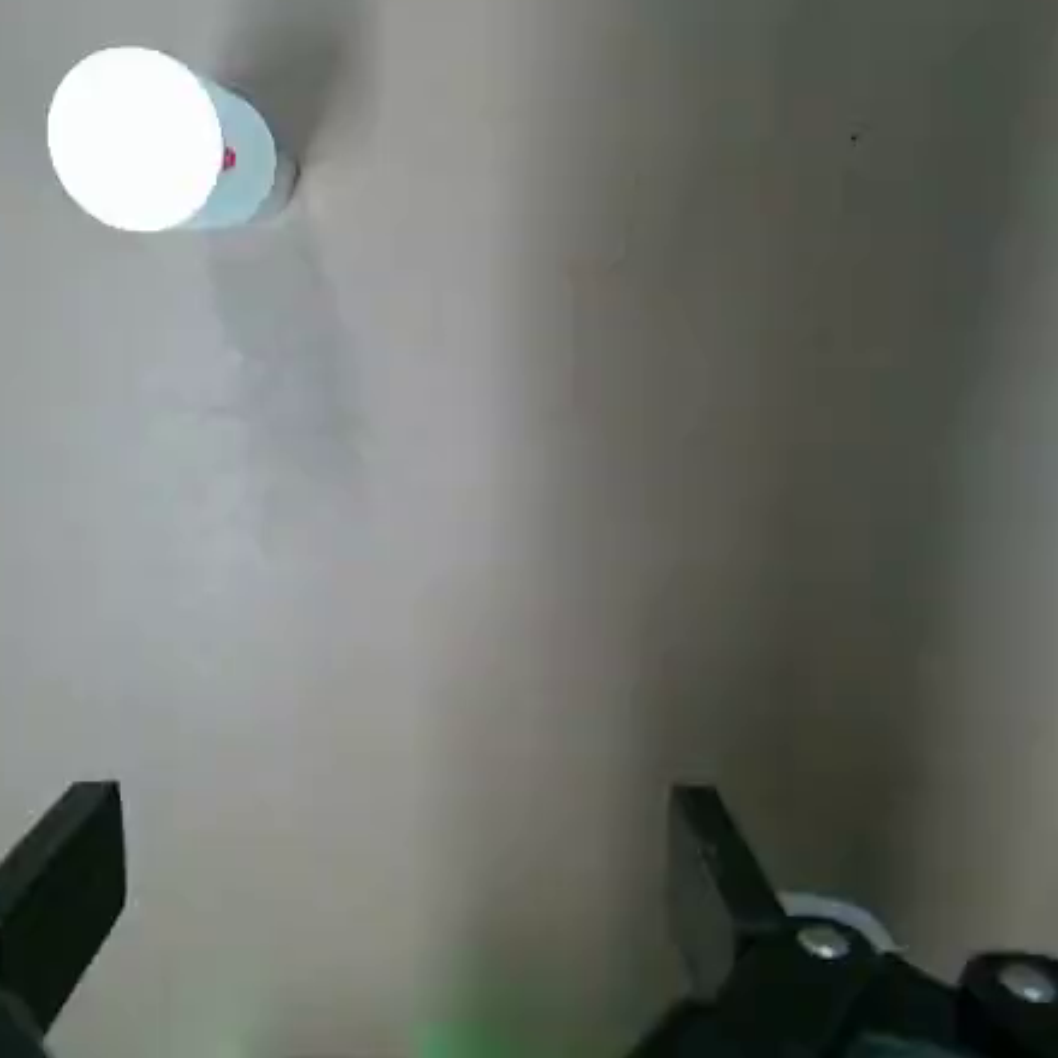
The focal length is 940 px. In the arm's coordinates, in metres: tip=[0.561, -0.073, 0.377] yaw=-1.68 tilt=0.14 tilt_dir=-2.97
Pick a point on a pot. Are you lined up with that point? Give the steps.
Pot: pixel (147, 143)
Going straight down, the gripper lands at: (421, 411)
Error right in the image ≈ -0.089 m
Error up in the image ≈ 0.123 m
Image right, in the arm's axes = (cos(yaw), sin(yaw)) = (cos(-1.68), sin(-1.68)) = (-0.109, -0.994)
Image up, in the arm's axes = (-sin(yaw), cos(yaw)) = (0.994, -0.109)
Move = error right × image right + error up × image up = -0.089 × (-0.109, -0.994) + 0.123 × (0.994, -0.109) = (0.132, 0.075) m
Target = tip + move = (0.561, -0.073) + (0.132, 0.075) = (0.693, 0.002) m
Distance to move = √(0.132² + 0.075²) = 0.152 m
Lined up (within 0.02 m)? 0.152 ≥ 0.02, so no
